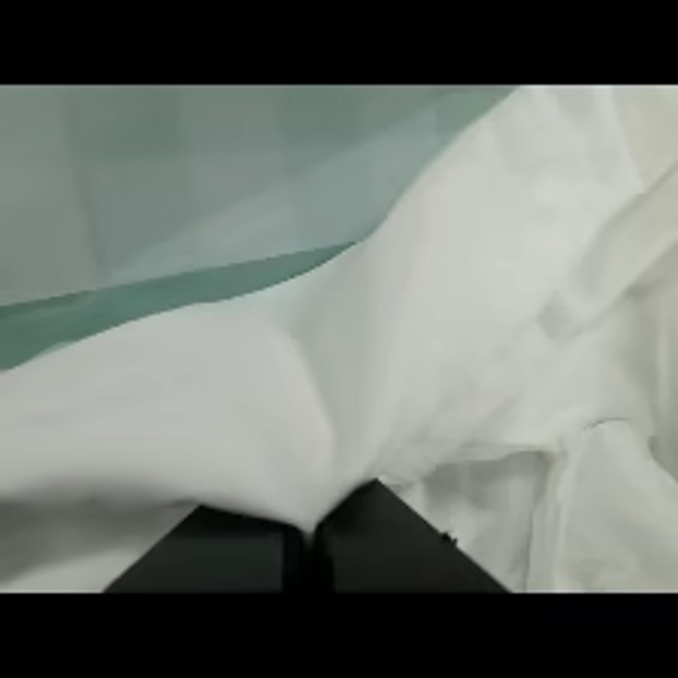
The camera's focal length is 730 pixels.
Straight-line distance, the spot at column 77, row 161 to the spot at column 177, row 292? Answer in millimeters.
51 mm.
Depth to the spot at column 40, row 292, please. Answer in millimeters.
219 mm.
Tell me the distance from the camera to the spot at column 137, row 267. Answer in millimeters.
236 mm.
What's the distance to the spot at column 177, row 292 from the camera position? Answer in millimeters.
244 mm.
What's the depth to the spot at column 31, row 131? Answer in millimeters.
215 mm.
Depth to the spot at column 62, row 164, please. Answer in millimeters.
220 mm.
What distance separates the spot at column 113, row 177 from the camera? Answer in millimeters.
230 mm.
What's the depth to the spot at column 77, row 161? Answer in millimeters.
223 mm.
